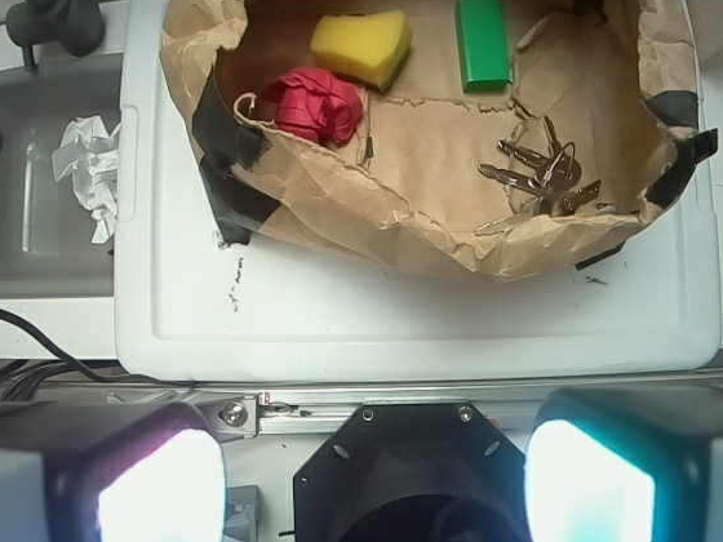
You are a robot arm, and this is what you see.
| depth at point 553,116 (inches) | 11.4 |
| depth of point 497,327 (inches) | 11.0 |
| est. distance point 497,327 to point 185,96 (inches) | 8.8 |
